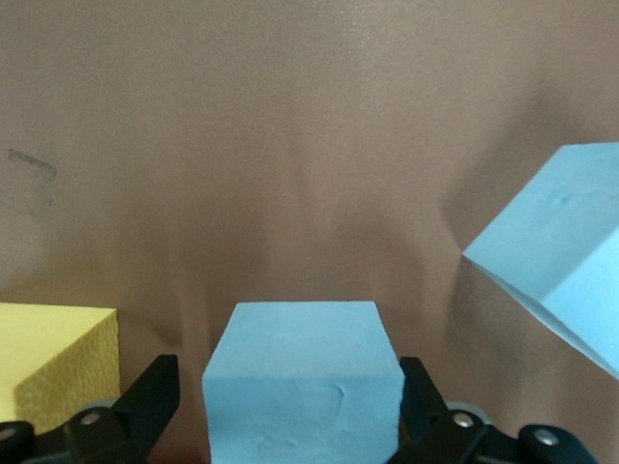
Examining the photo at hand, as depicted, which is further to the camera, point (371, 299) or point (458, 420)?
point (371, 299)

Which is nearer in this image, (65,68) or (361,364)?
(361,364)

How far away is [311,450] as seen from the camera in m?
0.118

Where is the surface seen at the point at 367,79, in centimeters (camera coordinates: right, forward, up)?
(2.2, 14.8, 6.2)

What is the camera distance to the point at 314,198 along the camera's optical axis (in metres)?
0.158

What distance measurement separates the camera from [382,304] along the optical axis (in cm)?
16.7

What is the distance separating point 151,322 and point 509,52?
189 mm

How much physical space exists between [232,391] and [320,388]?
0.088 ft

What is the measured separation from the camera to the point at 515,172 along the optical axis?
0.156m

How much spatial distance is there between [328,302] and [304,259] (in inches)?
0.87

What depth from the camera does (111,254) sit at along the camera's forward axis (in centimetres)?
16.2

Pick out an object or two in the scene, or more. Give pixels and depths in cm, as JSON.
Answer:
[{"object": "loose light blue cube", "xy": [561, 266], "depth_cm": 11.0}, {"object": "seated light blue cube", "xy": [302, 382], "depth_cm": 11.4}, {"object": "placed yellow cube", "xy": [54, 360], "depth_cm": 12.7}]

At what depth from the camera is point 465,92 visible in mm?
150

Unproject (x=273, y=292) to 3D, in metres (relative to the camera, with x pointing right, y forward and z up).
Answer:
(-0.017, 0.166, -0.025)

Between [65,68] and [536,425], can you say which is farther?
[65,68]

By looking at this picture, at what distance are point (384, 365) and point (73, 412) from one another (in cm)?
11.7

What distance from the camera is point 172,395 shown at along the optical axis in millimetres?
145

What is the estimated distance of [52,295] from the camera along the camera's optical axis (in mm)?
166
